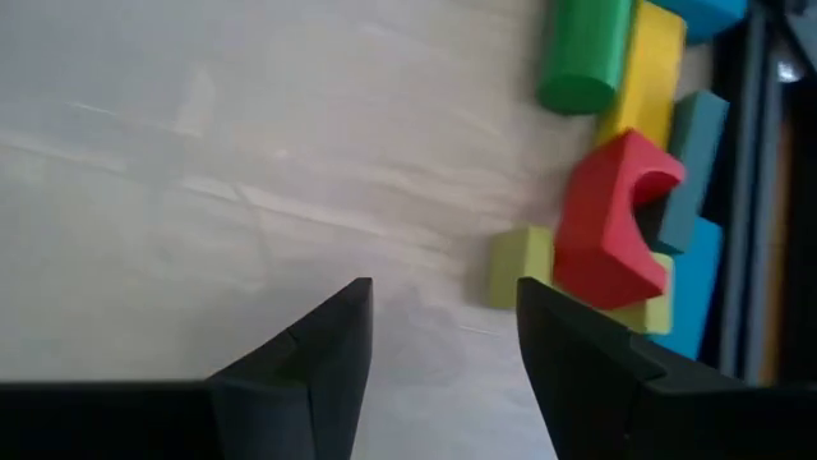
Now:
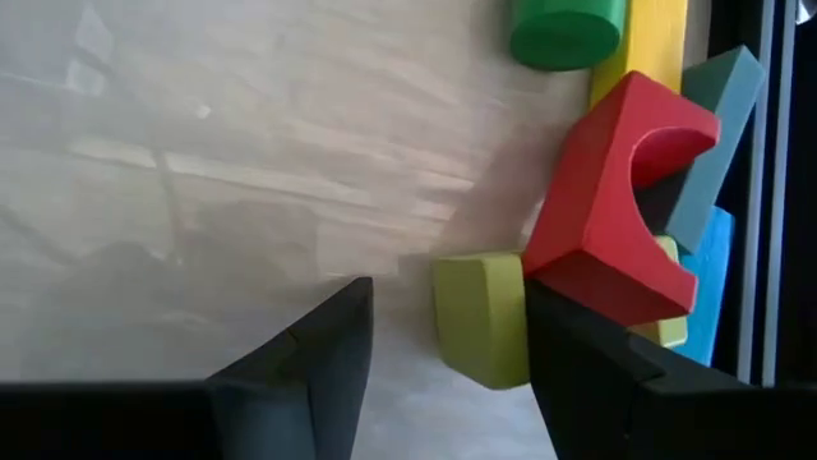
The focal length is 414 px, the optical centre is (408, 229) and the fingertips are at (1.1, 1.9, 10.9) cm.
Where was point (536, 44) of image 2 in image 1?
[557, 96]
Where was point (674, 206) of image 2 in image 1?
[661, 221]
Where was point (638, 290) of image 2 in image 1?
[632, 276]
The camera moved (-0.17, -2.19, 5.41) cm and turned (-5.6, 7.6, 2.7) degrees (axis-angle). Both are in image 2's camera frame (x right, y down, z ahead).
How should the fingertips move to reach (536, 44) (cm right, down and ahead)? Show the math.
Same point in image 1: (557, 96)
Lens distortion: small
Corrected for the turn = (557, 96) rotated by (5.6, -7.6, -2.7) degrees = (494, 50)
Shift in x = 494 - 536 = -42 px
Pixels from centre = 494 - 408 = 86 px
Depth = (focal length × move right - pixels from centre × move ahead) / shift = (414 × (-0.17) - 86 × 5.41) / (-42) = (-70.38 - 465.26) / (-42) = -535.64 / (-42) = 12.8 cm
Right of the camera = (x - centre x) × depth / focal length = (536 - 408) × 12.8 / 414 = 4.0 cm
Down from the camera = (y - centre y) × depth / focal length = (44 - 229) × 12.8 / 414 = -5.7 cm
From the fingertips = (right, down, depth) - fingertips = (4.0, -5.7, 12.8) - (1.1, 1.9, 10.9) = (2.9, -7.6, 1.9) cm
Between the fingers? no
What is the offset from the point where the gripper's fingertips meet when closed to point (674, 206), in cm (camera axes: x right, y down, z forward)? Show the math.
Same point in image 1: (661, 221)
Lens distortion: small
Corrected for the turn = (661, 221) rotated by (5.6, -7.6, -2.7) degrees = (591, 172)
Shift in x = 591 - 674 = -83 px
Pixels from centre = 591 - 408 = 183 px
Depth = (focal length × move right - pixels from centre × move ahead) / shift = (414 × (-0.17) - 183 × 5.41) / (-83) = (-70.38 - 990.03) / (-83) = -1060.41 / (-83) = 12.8 cm
Right of the camera = (x - centre x) × depth / focal length = (674 - 408) × 12.8 / 414 = 8.2 cm
Down from the camera = (y - centre y) × depth / focal length = (206 - 229) × 12.8 / 414 = -0.7 cm
From the fingertips = (right, down, depth) - fingertips = (8.2, -0.7, 12.8) - (1.1, 1.9, 10.9) = (7.1, -2.6, 1.9) cm
Between the fingers? no
